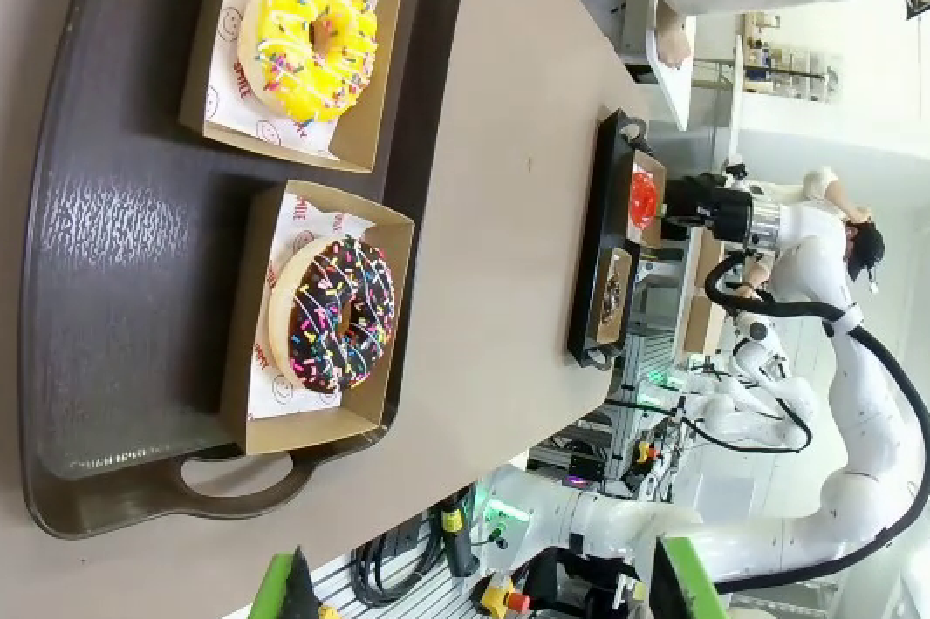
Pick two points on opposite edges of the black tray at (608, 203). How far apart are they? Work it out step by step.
Physical span ≈ 40.1 cm
Edges: (592, 364), (630, 118)
Span in pixels = √((630 − 592)² + (364 − 118)²) = 249 px
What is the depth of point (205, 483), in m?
0.33
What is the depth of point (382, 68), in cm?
35.1
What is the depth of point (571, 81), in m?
0.78
